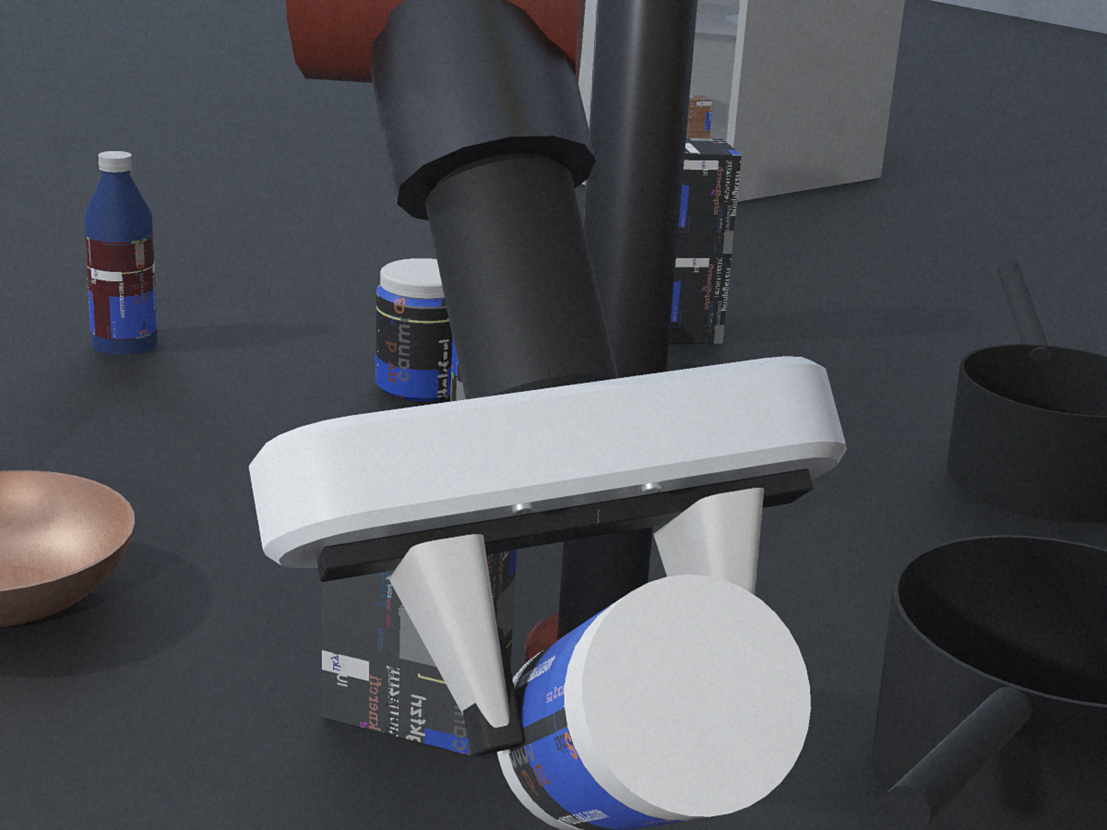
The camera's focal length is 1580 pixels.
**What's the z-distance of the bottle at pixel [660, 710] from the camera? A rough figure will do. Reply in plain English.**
It's roughly 0.3 meters from the lens.

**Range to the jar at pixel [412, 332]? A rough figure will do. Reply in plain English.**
Approximately 1.4 meters.

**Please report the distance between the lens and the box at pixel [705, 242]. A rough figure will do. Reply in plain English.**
The box at pixel [705, 242] sits about 1.6 meters away.

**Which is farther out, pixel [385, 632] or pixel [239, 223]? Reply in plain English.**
Pixel [239, 223], it's more distant.

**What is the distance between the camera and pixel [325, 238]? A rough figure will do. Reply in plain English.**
The camera is 1.9 meters from pixel [325, 238].

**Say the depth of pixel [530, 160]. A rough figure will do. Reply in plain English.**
About 0.4 meters from the camera.

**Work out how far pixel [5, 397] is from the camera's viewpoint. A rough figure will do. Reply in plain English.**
1.4 meters or so.

